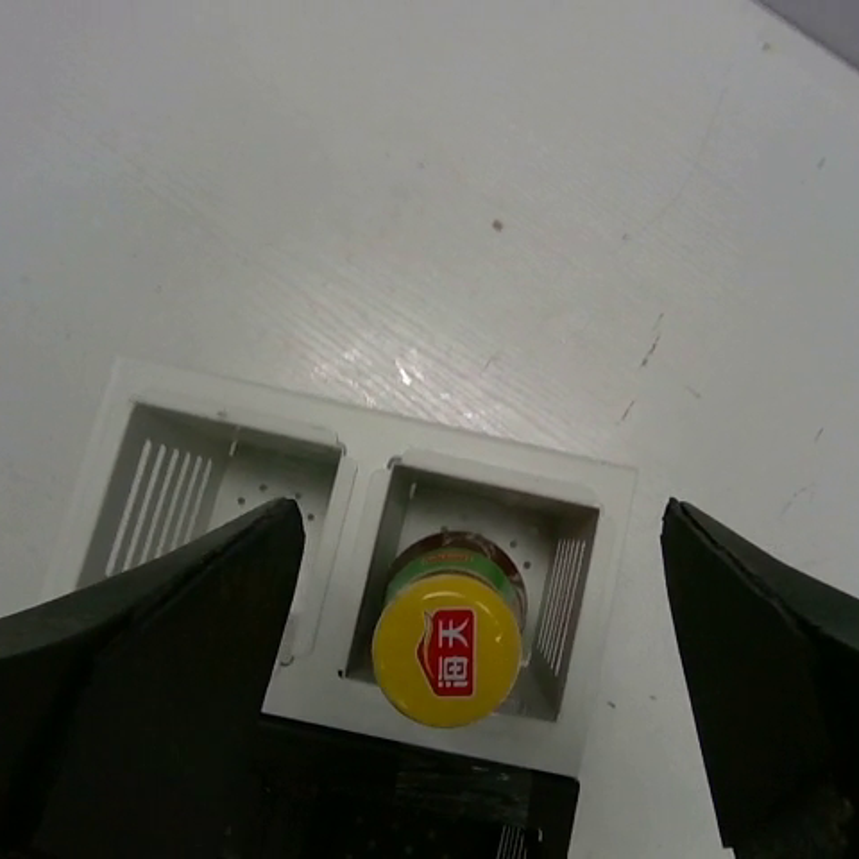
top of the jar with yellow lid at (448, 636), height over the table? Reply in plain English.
Its top is 21.6 centimetres up.

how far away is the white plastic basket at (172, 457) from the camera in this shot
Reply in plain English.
Estimated at 27.6 centimetres.

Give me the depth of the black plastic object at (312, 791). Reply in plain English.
It's roughly 22.5 centimetres from the lens.

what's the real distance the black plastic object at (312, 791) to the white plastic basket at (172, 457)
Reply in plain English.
Best guess: 13.8 centimetres.

